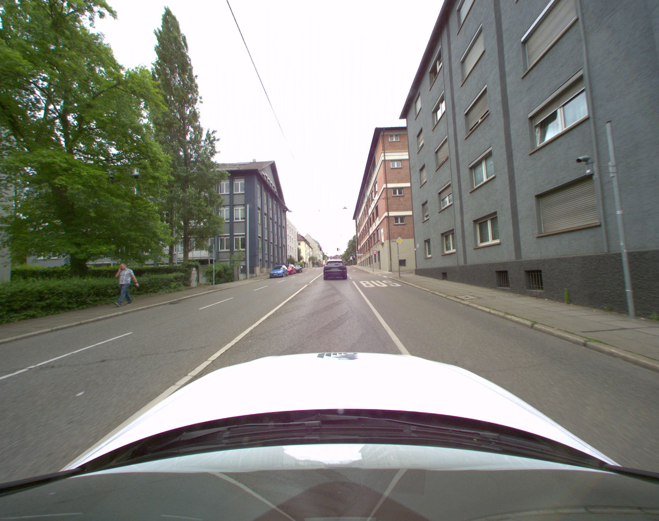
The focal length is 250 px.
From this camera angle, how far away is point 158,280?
14467 mm

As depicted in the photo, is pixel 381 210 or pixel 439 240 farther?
pixel 381 210

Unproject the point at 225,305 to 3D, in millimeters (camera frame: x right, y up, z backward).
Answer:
(-4254, -1807, -9634)

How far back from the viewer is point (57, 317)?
28.7 feet

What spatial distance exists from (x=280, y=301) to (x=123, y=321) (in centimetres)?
502

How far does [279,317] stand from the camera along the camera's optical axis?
6.85 metres

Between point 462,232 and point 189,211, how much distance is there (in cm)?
1831

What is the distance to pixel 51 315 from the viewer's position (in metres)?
9.01

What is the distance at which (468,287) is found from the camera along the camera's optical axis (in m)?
10.9

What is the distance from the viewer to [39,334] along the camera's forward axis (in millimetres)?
6811

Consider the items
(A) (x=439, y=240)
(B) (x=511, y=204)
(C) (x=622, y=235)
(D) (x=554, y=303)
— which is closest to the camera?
(C) (x=622, y=235)

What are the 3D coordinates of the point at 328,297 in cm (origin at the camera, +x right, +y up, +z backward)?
(-26, -159, -1046)

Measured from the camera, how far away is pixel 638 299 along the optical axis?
17.0 feet

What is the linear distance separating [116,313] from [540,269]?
1489 cm

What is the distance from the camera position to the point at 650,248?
5.04 meters

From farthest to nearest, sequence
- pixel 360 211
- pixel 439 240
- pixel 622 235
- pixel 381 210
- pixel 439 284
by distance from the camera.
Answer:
pixel 360 211 → pixel 381 210 → pixel 439 240 → pixel 439 284 → pixel 622 235

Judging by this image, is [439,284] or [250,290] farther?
[250,290]

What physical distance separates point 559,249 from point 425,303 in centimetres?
402

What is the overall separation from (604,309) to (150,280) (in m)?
18.5

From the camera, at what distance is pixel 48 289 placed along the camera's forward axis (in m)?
8.82

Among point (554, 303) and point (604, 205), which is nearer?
point (604, 205)

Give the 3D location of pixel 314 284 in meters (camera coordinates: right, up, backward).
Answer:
(-1.28, -1.67, -16.27)

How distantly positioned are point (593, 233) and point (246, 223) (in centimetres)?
3149
